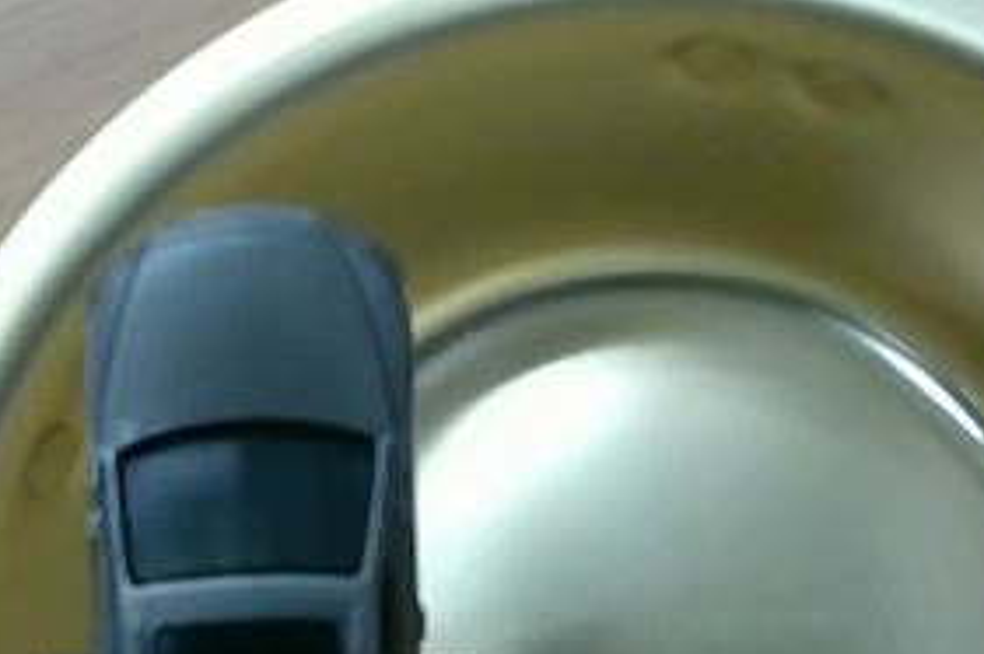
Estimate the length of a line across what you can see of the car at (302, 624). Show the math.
Actual size ~ 2.5 cm
Edges: (95, 630), (417, 621)
Size in pixels = sqrt((417 - 95)**2 + (630 - 621)**2) = 322 px
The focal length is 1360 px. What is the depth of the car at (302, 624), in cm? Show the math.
Distance = focal length * actual size / size in pixels = 1360 * 2.5 / 322 = 10.6 cm
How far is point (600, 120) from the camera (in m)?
0.164
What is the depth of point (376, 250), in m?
0.116
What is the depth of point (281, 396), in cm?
10.6
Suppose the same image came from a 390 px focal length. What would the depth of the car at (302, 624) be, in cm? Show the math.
Distance = focal length * actual size / size in pixels = 390 * 2.5 / 322 = 3.0 cm
